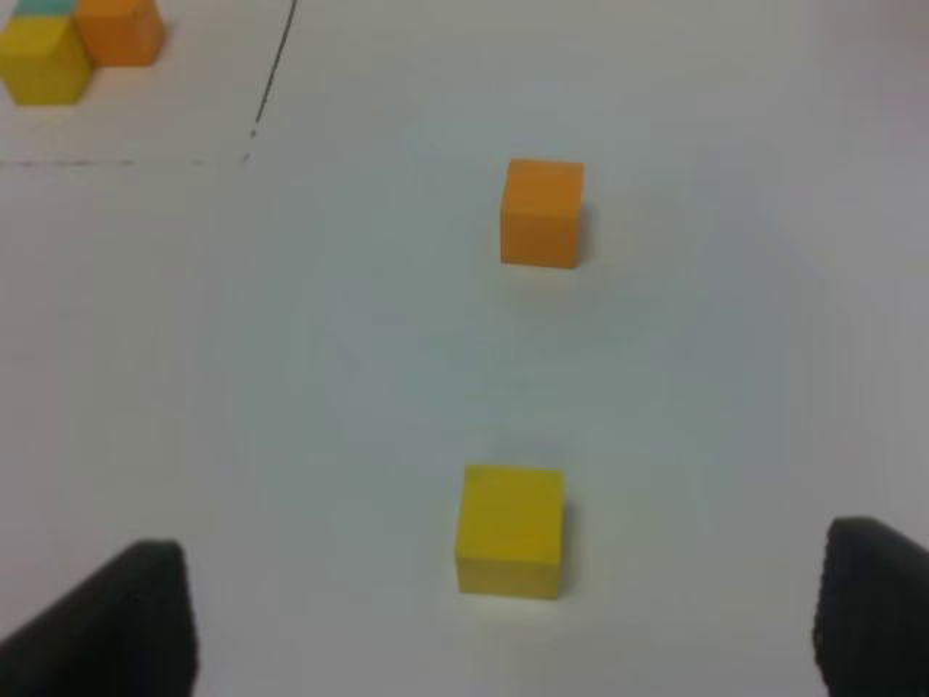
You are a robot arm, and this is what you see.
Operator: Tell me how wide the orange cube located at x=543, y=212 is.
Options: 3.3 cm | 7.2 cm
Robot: 3.3 cm
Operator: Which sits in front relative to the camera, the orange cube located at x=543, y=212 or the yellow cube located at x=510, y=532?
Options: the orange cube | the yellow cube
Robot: the yellow cube
